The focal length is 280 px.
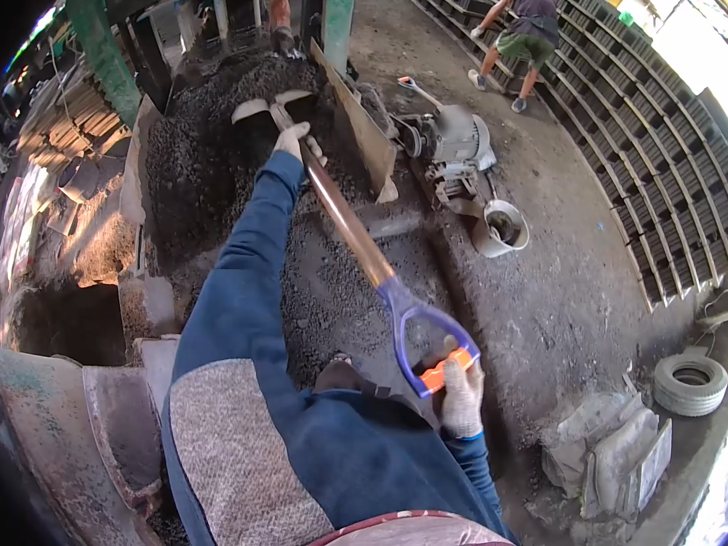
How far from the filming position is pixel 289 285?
1346 mm

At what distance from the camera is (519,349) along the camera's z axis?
115.4 centimetres

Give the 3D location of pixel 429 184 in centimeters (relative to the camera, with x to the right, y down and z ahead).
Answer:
(30.7, -42.4, 127.0)

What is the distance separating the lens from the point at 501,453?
108.7cm

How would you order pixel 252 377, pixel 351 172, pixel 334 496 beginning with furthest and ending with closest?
1. pixel 351 172
2. pixel 252 377
3. pixel 334 496

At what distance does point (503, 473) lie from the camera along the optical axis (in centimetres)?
105.5

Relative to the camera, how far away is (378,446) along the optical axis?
223 mm

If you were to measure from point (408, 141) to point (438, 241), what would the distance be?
20.49 inches

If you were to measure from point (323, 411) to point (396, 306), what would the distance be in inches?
8.11

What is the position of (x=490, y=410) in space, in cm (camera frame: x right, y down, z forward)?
(59.9, 67.9, 114.8)

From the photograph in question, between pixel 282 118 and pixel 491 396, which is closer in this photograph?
pixel 282 118

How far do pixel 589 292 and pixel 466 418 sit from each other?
5.097 ft

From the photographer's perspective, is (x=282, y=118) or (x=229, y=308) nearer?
(x=229, y=308)

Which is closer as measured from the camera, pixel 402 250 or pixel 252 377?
pixel 252 377

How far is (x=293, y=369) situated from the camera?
1223mm

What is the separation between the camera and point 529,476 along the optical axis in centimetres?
96.2

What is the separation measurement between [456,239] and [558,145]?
1366 millimetres

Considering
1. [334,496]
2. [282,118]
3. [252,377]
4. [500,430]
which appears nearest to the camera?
[334,496]

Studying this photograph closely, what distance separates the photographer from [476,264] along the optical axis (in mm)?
1267

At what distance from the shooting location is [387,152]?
1.637 feet

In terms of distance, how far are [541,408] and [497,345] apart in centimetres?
41.8

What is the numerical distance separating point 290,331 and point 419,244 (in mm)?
803

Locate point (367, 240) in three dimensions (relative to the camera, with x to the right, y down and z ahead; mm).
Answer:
(5, -52, 440)
